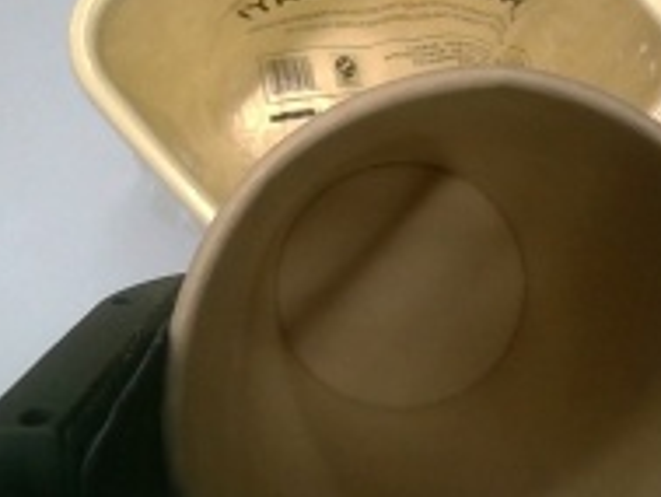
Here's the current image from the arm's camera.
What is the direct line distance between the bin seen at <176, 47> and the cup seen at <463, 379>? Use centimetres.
20.6 cm
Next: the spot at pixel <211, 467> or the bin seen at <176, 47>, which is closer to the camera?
The spot at pixel <211, 467>
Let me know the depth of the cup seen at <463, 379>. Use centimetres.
15.5 cm
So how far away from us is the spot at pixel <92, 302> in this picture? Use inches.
15.0 in
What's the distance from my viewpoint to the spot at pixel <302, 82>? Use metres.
0.373 m
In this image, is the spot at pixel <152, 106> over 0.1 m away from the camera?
Yes
